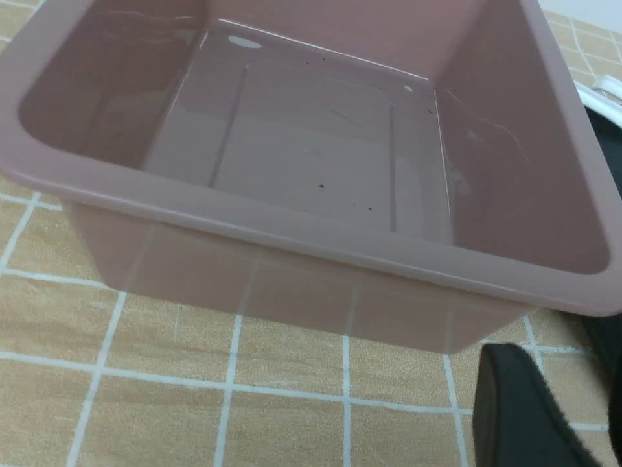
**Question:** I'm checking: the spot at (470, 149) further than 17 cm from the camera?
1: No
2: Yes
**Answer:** 2

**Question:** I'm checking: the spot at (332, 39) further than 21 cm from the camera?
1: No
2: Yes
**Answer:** 2

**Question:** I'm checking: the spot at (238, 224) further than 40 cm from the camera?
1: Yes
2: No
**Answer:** 2

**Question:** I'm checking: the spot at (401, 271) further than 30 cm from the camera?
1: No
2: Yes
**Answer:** 1

